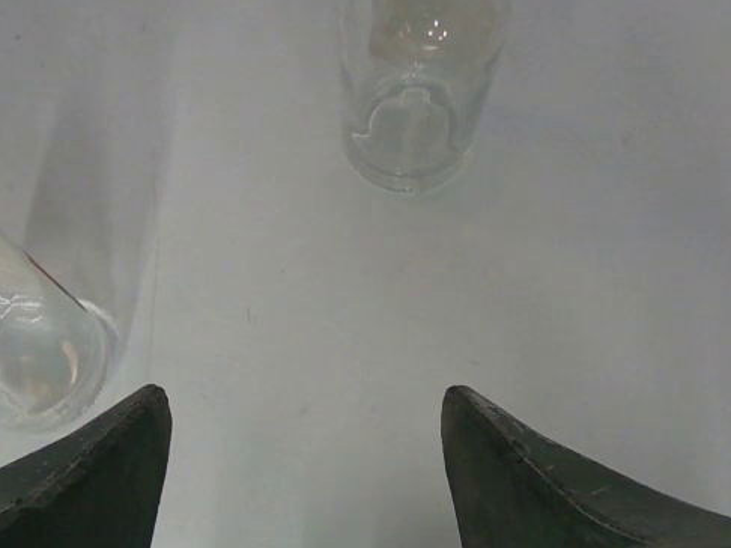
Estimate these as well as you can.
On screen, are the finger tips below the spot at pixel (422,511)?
No.
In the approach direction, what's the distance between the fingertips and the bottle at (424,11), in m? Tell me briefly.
Looks like 0.250 meters.
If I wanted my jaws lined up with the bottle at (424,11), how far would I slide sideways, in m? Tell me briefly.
From here, 0.062 meters to the right.
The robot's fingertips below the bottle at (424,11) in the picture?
Yes.
